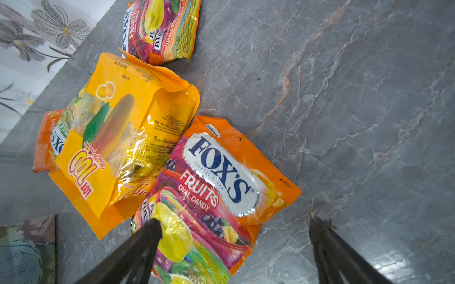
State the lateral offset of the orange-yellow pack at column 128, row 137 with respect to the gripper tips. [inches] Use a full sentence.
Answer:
Centering the tool tip on the orange-yellow pack at column 128, row 137 calls for a sideways translation of 4.1 inches left.
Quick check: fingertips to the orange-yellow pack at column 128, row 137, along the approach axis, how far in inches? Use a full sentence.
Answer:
Measured along the approach axis, the fingertips are short of the orange-yellow pack at column 128, row 137 by 3.3 inches.
